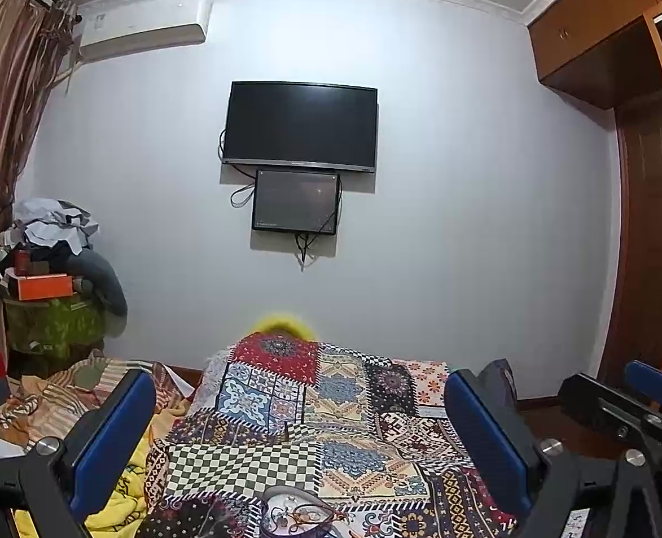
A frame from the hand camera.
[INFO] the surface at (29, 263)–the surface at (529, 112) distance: 2.74 m
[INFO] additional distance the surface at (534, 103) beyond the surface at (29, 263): 0.50 m
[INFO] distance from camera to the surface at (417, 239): 1.67 m
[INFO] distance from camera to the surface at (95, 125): 1.52 m
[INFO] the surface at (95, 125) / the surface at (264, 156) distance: 1.07 m
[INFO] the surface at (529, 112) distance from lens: 1.64 m
